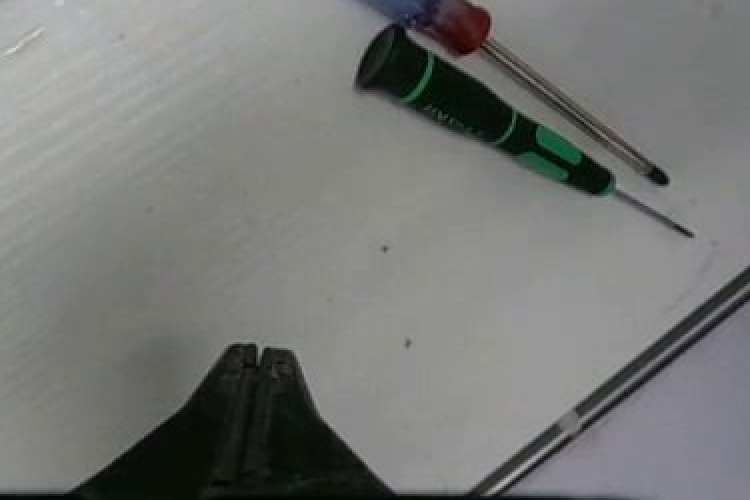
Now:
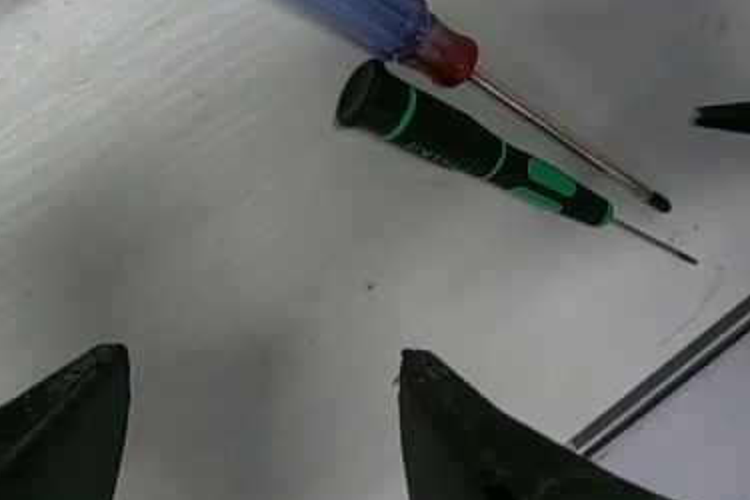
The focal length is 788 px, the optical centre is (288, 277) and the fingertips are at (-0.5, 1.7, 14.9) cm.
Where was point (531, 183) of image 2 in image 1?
[538, 148]
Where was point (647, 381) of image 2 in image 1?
[644, 353]
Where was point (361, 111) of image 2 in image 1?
[379, 74]
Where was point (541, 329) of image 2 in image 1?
[545, 296]
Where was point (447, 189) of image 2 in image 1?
[459, 154]
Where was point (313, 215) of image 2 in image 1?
[332, 175]
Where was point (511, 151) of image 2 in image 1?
[520, 118]
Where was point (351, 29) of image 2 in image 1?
out of view
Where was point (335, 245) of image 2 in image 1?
[352, 206]
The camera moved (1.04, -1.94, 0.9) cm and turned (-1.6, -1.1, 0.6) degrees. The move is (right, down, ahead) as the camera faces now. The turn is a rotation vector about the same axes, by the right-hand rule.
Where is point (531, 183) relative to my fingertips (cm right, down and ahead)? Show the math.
Match in image 1: (538, 148)
Lens distortion: small
Corrected for the turn = (538, 148) rotated by (1.6, 1.1, -0.6) degrees = (555, 122)
Disparity in y = 122 - 183 = -61 px
Pixels from centre = 122 - 277 = -155 px
Depth = (focal length × move down - pixels from centre × move ahead) / disparity = (788 × (-1.94) - (-155) × 0.9) / (-61) = (-1528.72 - (-139.5)) / (-61) = -1389.22 / (-61) = 22.8 cm
Right of the camera = (x - centre x) × depth / focal length = (531 - 288) × 22.8 / 788 = 7.0 cm
Down from the camera = (y - centre y) × depth / focal length = (183 - 277) × 22.8 / 788 = -2.7 cm
From the fingertips = (right, down, depth) - fingertips = (7.0, -2.7, 22.8) - (-0.5, 1.7, 14.9) = (7.5, -4.4, 7.9) cm
Between the fingers? no
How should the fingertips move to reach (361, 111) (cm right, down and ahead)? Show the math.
Match in image 1: (379, 74)
Lens distortion: small
Corrected for the turn = (379, 74) rotated by (1.6, 1.1, -0.6) degrees = (393, 49)
Disparity in y = 49 - 111 = -62 px
Pixels from centre = 49 - 277 = -228 px
Depth = (focal length × move down - pixels from centre × move ahead) / disparity = (788 × (-1.94) - (-228) × 0.9) / (-62) = (-1528.72 - (-205.2)) / (-62) = -1323.52 / (-62) = 21.3 cm
Right of the camera = (x - centre x) × depth / focal length = (361 - 288) × 21.3 / 788 = 2.0 cm
Down from the camera = (y - centre y) × depth / focal length = (111 - 277) × 21.3 / 788 = -4.5 cm
From the fingertips = (right, down, depth) - fingertips = (2.0, -4.5, 21.3) - (-0.5, 1.7, 14.9) = (2.5, -6.2, 6.4) cm
Between the fingers? no
